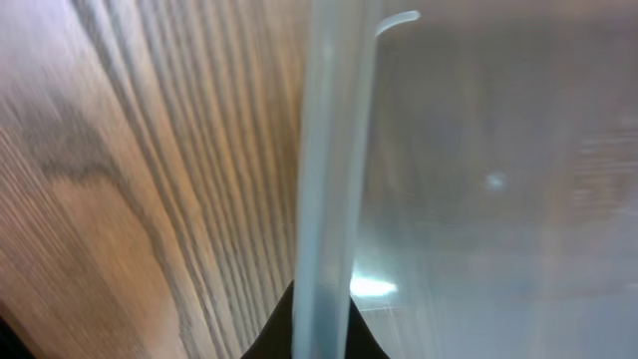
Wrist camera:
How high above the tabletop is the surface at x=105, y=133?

About 0.0 inches.

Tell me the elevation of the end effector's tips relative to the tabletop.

About 3.5 inches.

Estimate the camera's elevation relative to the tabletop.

About 6.5 inches.

